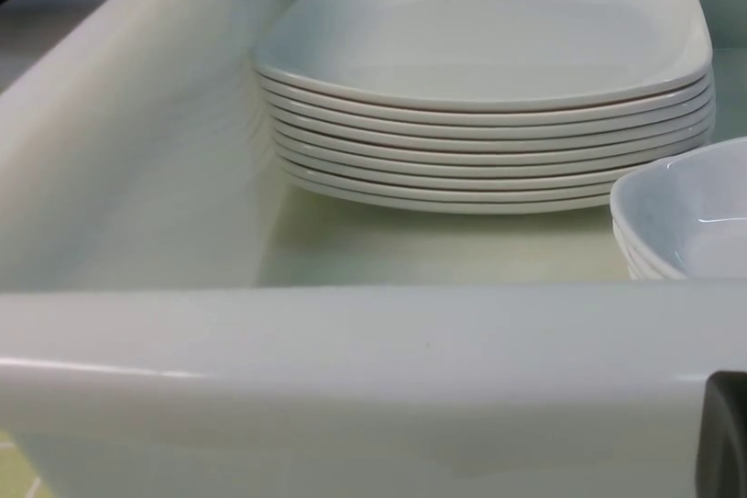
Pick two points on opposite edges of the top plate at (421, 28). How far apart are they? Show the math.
Real size ≈ 23.3 cm
Edge pixels: (273, 28), (706, 28)
Size in the image = 706 - 273 = 433 px
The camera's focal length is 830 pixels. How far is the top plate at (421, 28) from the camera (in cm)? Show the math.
Distance = focal length * real size / size in the image = 830 * 23.3 / 433 = 44.7 cm
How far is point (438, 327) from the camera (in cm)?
14.4
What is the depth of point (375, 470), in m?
0.16
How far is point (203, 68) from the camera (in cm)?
36.2
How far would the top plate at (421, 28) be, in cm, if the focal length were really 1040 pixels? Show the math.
Distance = focal length * real size / size in the image = 1040 * 23.3 / 433 = 56.0 cm
